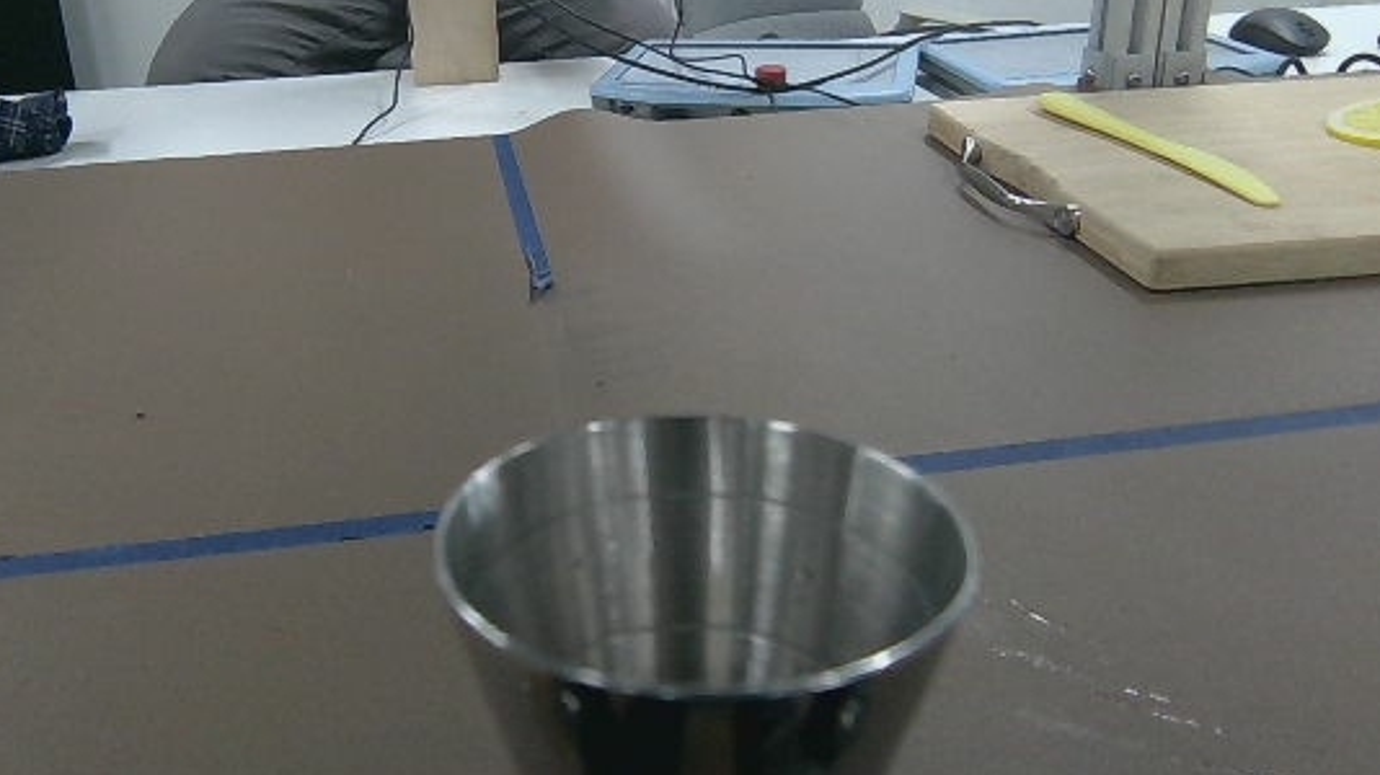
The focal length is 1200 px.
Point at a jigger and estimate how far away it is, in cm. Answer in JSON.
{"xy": [709, 605], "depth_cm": 22.5}
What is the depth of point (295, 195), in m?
0.625
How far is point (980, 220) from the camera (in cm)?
54.8
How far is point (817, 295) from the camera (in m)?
0.477
